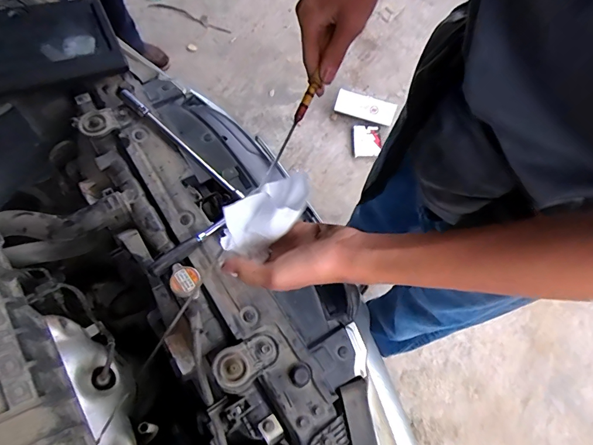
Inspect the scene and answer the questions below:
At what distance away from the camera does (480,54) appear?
1.045 feet

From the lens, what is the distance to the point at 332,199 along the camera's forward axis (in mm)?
1465

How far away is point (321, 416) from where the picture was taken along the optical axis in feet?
1.803

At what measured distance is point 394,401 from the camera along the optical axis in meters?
0.726

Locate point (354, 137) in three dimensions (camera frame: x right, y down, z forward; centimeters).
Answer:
(22.0, -32.1, 153.8)

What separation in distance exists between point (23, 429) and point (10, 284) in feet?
0.659

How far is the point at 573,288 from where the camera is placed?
0.947 ft

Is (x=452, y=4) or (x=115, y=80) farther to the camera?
(x=452, y=4)

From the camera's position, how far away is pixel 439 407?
118.0cm

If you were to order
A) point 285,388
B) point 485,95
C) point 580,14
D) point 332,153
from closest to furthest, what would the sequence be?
point 580,14 → point 485,95 → point 285,388 → point 332,153

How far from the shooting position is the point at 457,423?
1.175m

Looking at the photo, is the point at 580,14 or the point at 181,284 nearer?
the point at 580,14

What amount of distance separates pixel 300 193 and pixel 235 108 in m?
1.270

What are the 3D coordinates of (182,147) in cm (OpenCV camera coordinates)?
(-20.3, -13.4, 72.0)

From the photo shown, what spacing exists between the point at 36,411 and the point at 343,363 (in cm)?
40.9

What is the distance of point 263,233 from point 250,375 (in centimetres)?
25.1

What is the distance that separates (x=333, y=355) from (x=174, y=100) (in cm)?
57.6

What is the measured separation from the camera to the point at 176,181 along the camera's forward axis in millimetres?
688

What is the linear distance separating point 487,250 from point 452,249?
2.7 cm

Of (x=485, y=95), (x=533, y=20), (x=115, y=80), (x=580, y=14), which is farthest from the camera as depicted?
(x=115, y=80)

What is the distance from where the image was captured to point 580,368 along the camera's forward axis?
124.2 centimetres

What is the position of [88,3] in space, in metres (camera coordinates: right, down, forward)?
(-0.416, -0.439, 0.810)

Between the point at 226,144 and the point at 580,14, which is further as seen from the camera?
the point at 226,144
